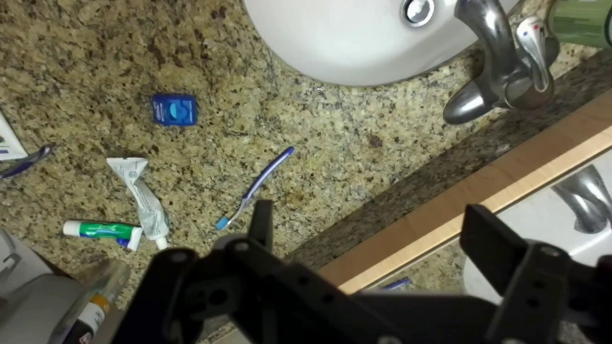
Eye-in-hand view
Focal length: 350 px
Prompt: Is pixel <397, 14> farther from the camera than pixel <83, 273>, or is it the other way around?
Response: pixel <83, 273>

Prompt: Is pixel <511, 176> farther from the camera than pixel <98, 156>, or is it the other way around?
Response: pixel <98, 156>

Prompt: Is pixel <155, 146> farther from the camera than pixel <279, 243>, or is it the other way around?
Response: pixel <279, 243>

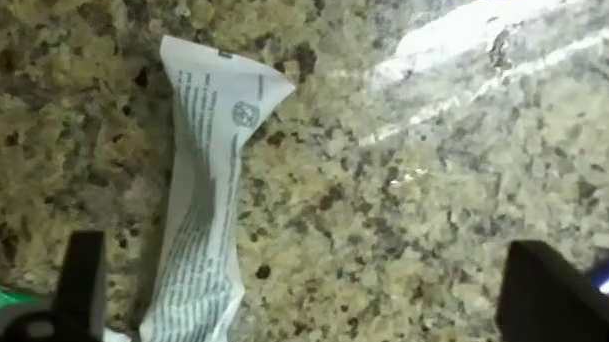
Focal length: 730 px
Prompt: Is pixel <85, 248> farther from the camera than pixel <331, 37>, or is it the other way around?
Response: pixel <331, 37>

